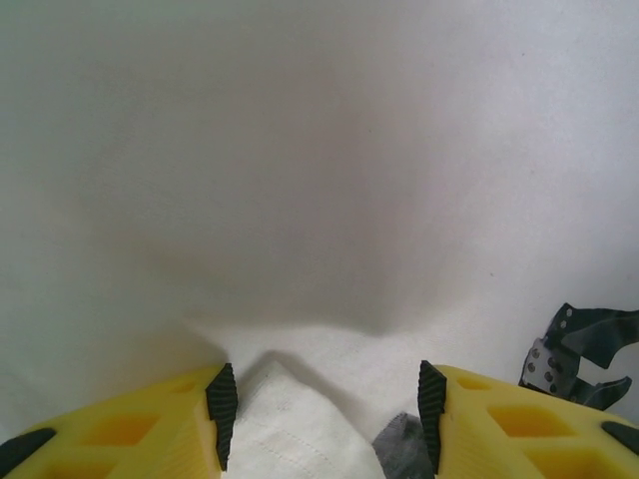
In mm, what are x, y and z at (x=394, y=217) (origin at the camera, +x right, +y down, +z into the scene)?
(19, -6, 100)

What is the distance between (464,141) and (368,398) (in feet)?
0.248

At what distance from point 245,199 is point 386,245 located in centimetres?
3.8

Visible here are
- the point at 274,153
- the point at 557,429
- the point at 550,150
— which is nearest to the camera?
the point at 557,429

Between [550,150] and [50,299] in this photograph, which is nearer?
[50,299]

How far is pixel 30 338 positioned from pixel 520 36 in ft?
0.437

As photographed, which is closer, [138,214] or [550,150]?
[138,214]

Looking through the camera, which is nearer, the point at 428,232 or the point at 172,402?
the point at 172,402

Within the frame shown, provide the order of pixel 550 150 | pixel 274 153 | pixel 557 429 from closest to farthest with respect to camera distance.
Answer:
pixel 557 429, pixel 274 153, pixel 550 150

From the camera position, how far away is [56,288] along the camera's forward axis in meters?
0.078

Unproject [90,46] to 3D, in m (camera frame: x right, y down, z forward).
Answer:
(-0.041, -0.035, 0.070)

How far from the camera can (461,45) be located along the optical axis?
0.311 feet

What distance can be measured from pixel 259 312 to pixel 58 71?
0.205 ft

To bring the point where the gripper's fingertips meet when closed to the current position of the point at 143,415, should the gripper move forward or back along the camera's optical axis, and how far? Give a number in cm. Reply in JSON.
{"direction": "back", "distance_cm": 2.2}

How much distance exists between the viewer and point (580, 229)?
12.5cm

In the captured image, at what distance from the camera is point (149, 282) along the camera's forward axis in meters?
0.083

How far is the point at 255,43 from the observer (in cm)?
7.9

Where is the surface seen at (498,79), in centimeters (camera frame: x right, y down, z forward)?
(4.6, -4.1, 10.1)

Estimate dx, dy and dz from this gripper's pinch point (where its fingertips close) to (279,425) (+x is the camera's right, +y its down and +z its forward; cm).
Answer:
(-1.2, 1.4, 1.0)

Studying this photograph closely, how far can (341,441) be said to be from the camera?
11.2 centimetres

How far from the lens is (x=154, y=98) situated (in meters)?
0.075

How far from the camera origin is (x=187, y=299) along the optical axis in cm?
8.7

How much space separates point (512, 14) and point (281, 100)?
0.064 m

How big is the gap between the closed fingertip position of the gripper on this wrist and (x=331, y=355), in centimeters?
1.1

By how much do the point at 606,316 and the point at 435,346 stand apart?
0.245 feet

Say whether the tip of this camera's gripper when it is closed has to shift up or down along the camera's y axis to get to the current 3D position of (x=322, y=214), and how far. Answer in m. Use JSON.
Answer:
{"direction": "up", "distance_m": 0.041}

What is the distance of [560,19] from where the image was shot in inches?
4.05
